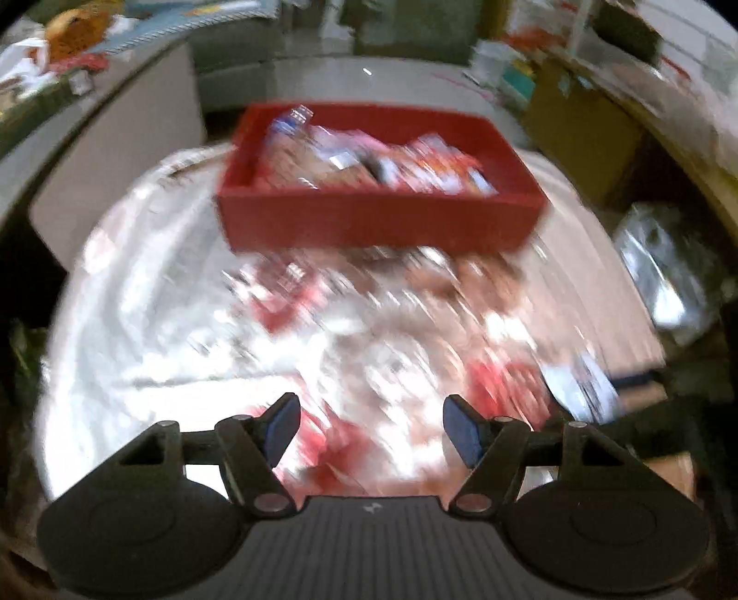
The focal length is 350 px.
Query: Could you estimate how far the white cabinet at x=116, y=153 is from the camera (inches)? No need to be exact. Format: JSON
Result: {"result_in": 12}
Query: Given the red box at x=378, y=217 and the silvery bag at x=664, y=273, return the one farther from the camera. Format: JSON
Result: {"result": "silvery bag"}
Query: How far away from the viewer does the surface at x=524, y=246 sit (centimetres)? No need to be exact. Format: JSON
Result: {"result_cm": 30}
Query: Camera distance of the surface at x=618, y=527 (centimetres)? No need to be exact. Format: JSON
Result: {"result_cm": 4}
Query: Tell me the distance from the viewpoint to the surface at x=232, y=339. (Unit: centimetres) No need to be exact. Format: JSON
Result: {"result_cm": 24}
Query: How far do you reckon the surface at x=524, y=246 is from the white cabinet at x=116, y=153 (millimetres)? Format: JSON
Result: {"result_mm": 501}
